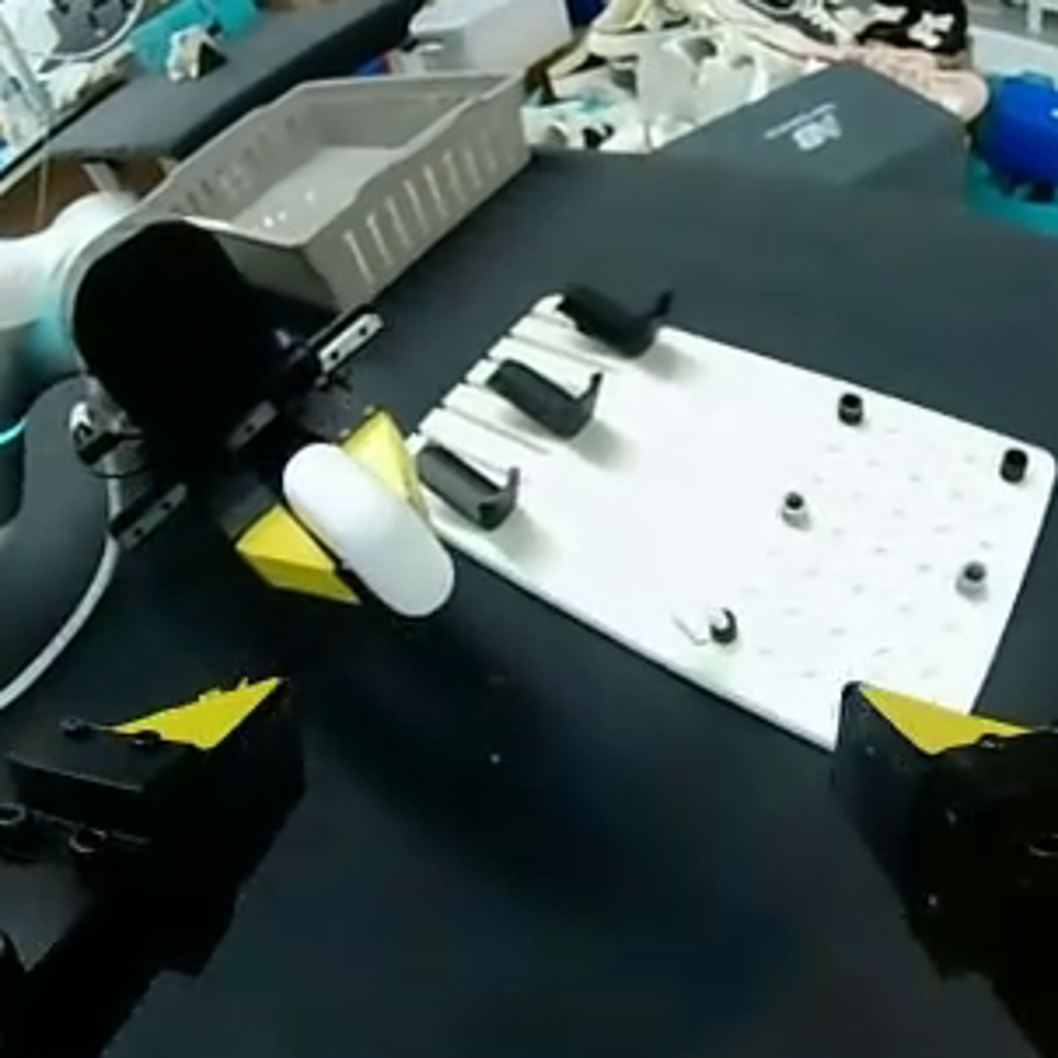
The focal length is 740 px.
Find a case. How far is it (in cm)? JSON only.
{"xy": [368, 529], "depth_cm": 18.3}
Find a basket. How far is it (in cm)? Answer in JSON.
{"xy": [455, 162], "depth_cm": 52.8}
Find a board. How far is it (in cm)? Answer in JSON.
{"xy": [836, 563], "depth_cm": 27.8}
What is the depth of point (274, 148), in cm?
71.7
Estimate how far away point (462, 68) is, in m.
1.627
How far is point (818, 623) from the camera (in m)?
0.263
